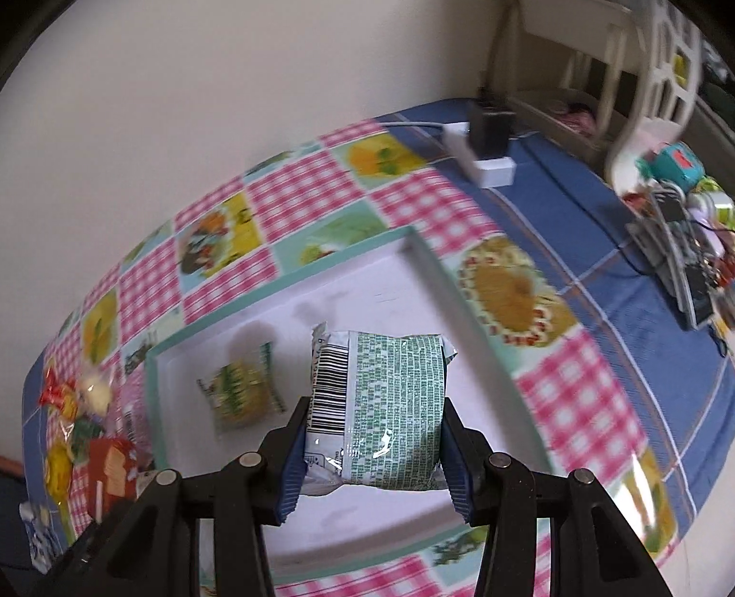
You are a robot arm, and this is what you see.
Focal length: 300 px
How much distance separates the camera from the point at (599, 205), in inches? 10.8 inches
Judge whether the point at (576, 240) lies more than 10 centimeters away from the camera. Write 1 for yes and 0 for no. 1
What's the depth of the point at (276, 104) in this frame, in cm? 33.8 centimeters
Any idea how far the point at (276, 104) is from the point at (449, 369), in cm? 40.2 centimeters
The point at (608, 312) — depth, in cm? 20.9 centimeters
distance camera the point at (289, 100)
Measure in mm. 342 millimeters
